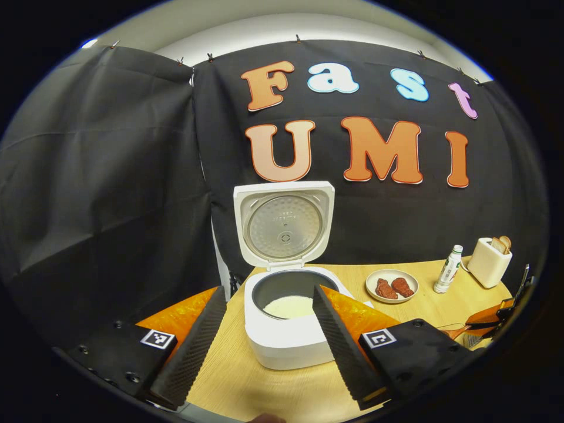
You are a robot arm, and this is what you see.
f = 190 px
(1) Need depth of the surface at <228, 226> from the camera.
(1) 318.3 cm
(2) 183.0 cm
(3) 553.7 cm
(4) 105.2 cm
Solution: (4) 105.2 cm
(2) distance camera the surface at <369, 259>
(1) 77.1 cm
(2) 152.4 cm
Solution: (1) 77.1 cm
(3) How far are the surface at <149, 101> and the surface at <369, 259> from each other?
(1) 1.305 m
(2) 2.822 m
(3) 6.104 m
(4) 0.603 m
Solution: (1) 1.305 m
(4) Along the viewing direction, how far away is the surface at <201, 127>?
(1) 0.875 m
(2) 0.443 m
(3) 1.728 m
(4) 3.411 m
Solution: (1) 0.875 m
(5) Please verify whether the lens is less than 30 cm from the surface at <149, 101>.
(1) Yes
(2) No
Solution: (2) No
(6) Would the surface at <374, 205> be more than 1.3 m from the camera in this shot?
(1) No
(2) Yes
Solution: (1) No
